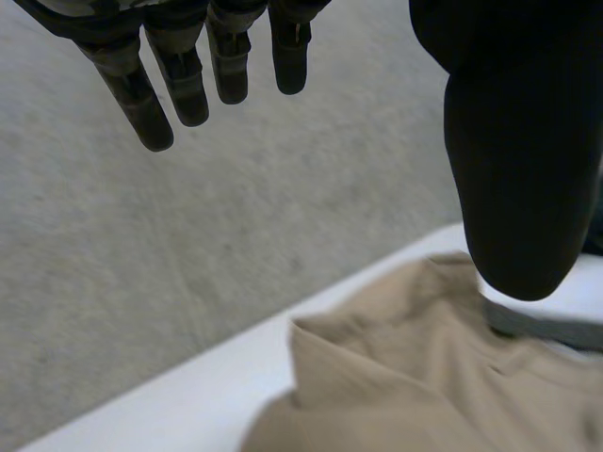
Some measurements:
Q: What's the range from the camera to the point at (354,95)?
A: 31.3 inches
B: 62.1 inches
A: A: 31.3 inches
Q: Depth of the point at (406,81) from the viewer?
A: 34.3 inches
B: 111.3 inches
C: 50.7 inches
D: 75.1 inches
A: A: 34.3 inches
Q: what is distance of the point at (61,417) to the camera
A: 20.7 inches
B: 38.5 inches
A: A: 20.7 inches
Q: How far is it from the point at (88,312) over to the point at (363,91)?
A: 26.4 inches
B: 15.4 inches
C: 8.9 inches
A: A: 26.4 inches
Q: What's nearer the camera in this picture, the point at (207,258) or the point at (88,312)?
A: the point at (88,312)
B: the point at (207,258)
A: A: the point at (88,312)
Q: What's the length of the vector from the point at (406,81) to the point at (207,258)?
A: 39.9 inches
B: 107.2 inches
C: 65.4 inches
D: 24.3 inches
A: D: 24.3 inches
